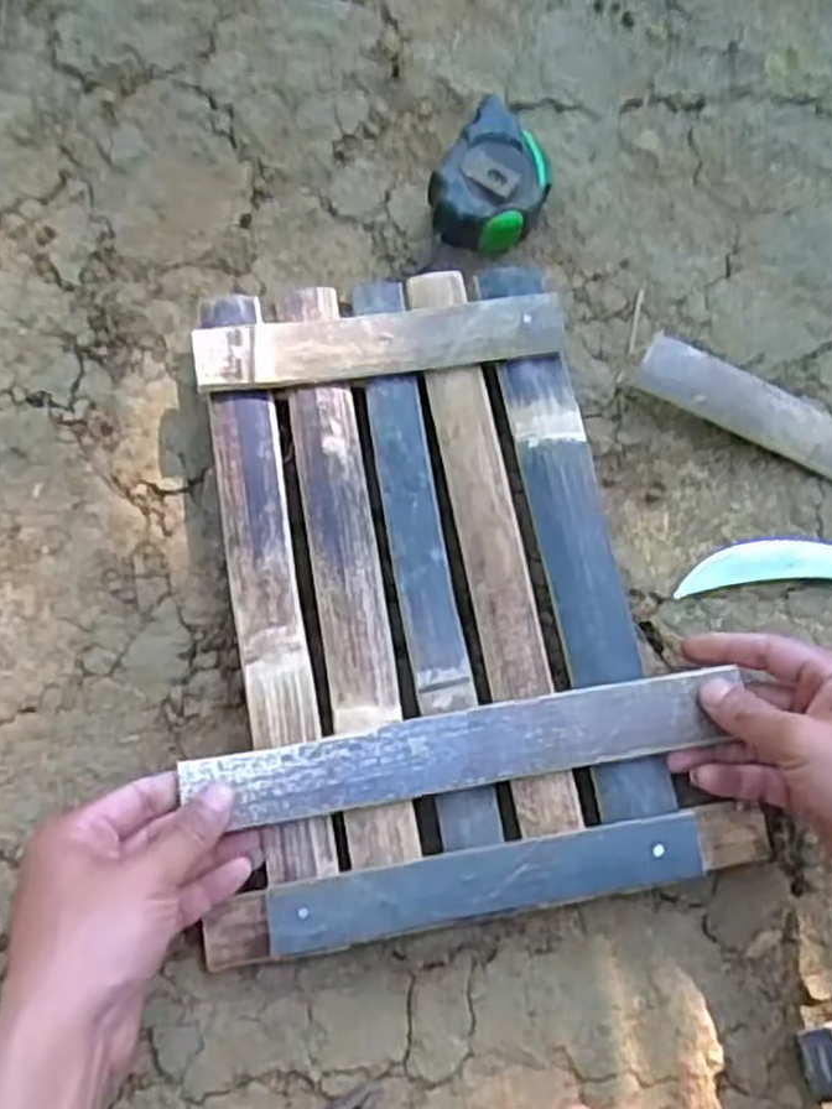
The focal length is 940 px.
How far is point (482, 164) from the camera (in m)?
0.56
